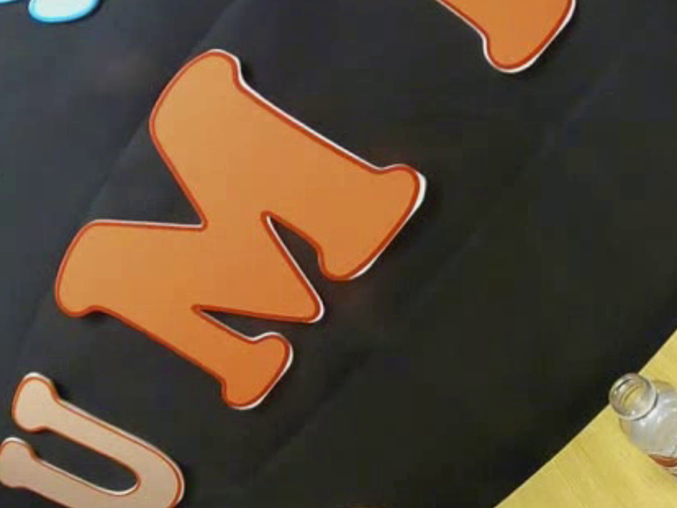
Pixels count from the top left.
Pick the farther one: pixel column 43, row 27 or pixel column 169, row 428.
pixel column 169, row 428
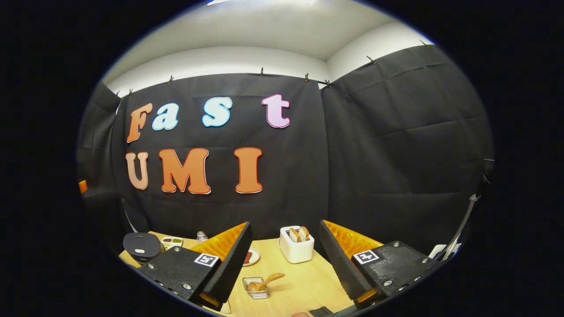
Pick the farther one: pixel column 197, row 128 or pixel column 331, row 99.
pixel column 331, row 99
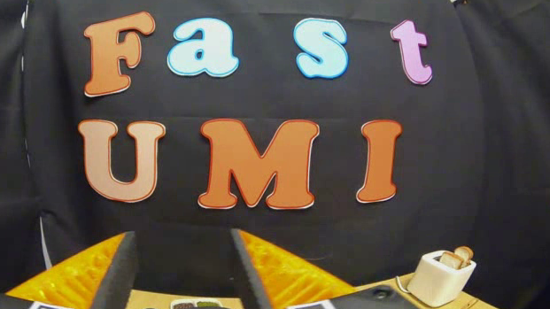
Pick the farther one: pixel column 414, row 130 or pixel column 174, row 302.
pixel column 414, row 130
